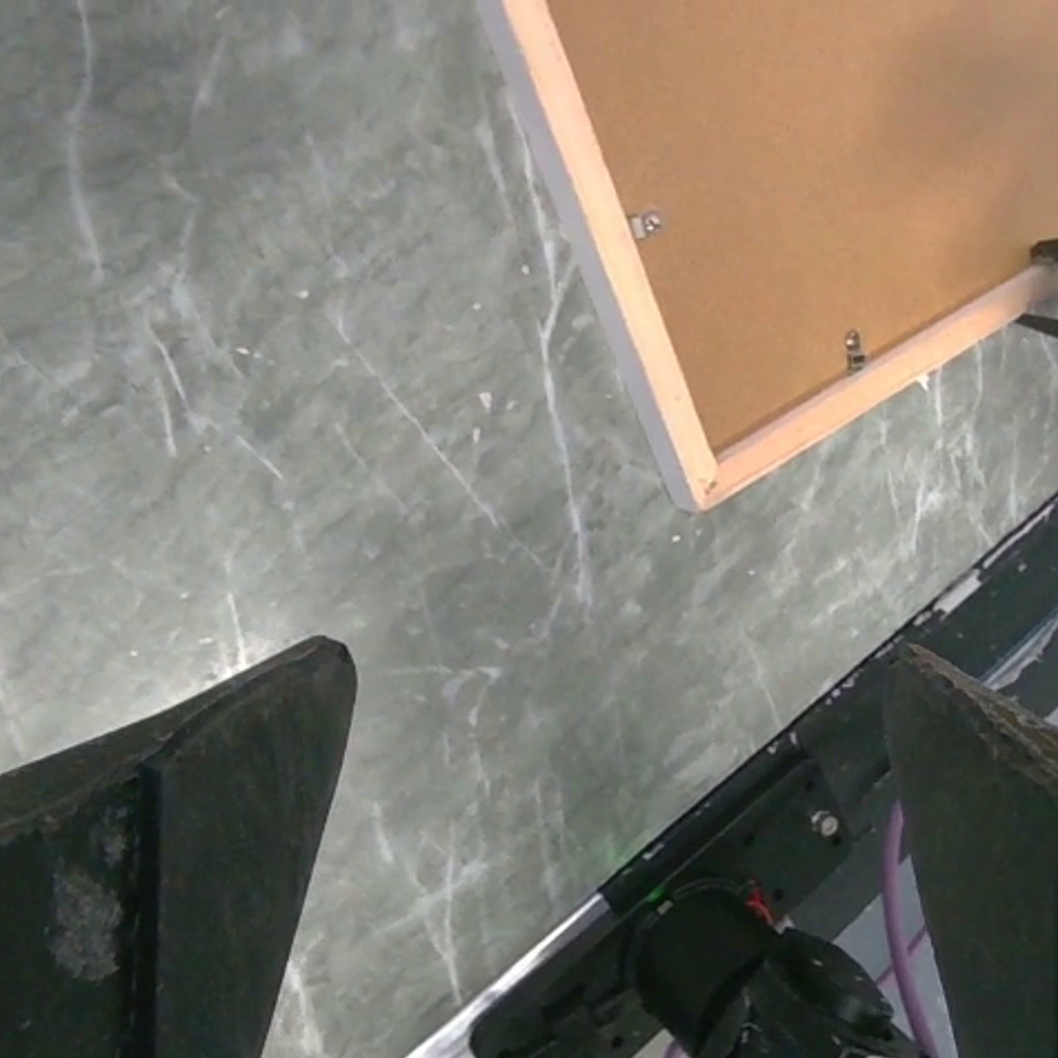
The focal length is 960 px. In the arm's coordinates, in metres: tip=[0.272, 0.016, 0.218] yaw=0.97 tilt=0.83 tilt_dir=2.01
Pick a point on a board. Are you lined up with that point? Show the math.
Board: at (816, 161)
Going straight down, the gripper lands at: (342, 479)
Gap right in the picture ≈ 0.191 m
Gap up in the picture ≈ 0.120 m
Picture right, in the arm's axes = (cos(yaw), sin(yaw)) = (cos(0.97), sin(0.97)) = (0.565, 0.825)
Picture up, in the arm's axes = (-sin(yaw), cos(yaw)) = (-0.825, 0.565)
Move = gap right × picture right + gap up × picture up = 0.191 × (0.565, 0.825) + 0.120 × (-0.825, 0.565) = (0.009, 0.225) m
New position = tip + move = (0.272, 0.016) + (0.009, 0.225) = (0.281, 0.241) m
Length of the move = √(0.009² + 0.225²) = 0.225 m
Lined up (within 0.02 m)? 0.225 ≥ 0.02, so no
